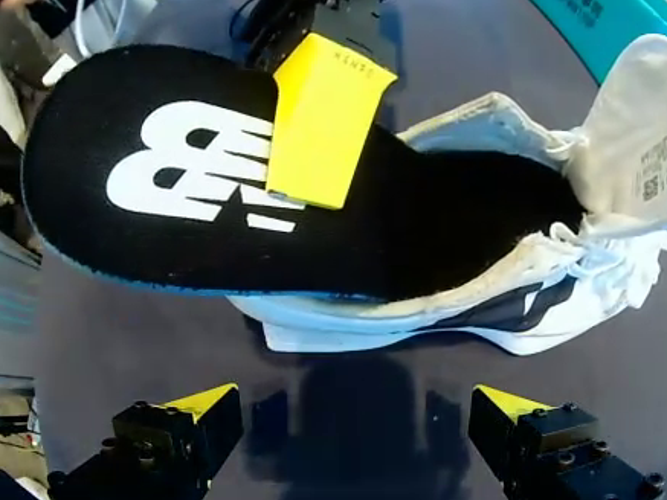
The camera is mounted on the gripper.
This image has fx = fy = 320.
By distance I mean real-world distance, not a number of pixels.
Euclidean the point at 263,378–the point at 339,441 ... 61 mm
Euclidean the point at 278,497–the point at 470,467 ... 124 mm
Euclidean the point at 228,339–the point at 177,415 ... 128 mm
